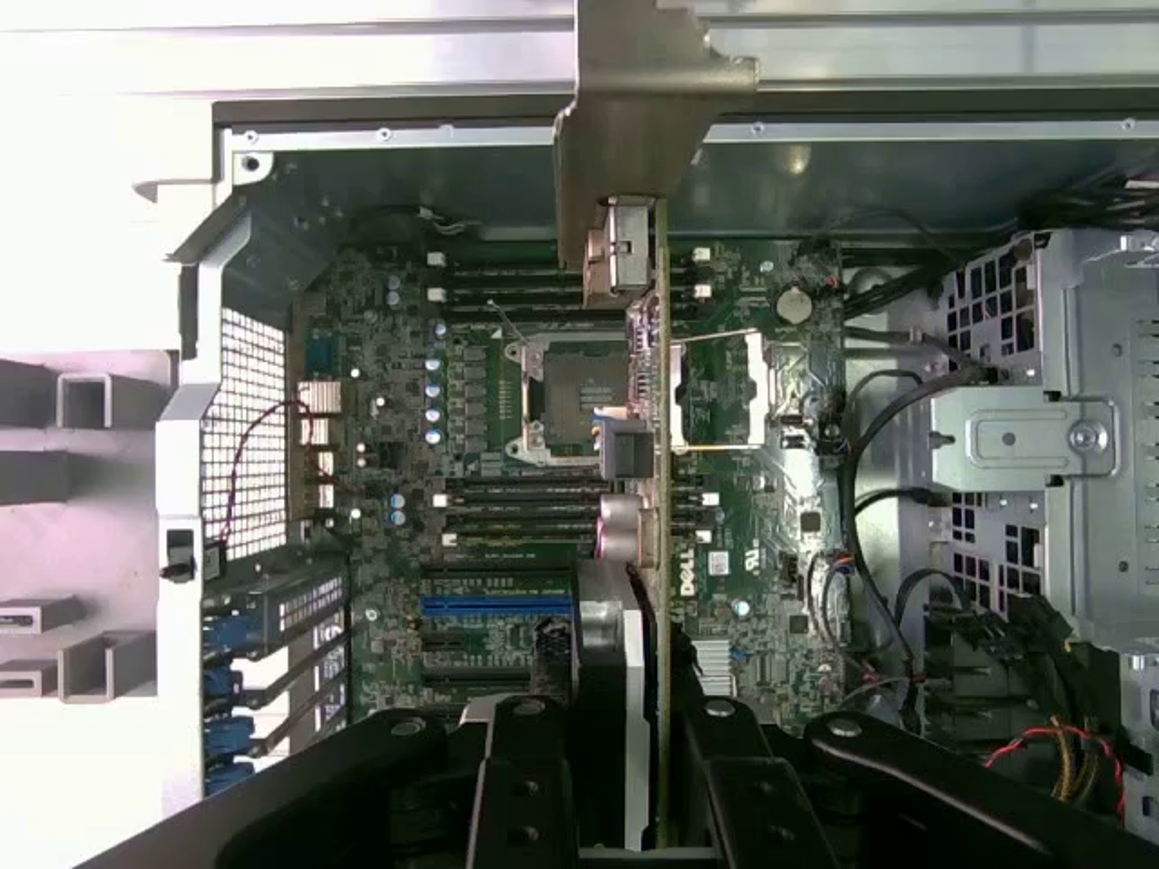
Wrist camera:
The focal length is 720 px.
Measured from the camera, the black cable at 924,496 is 415 millimetres away.
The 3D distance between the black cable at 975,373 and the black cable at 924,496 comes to 97 millimetres.
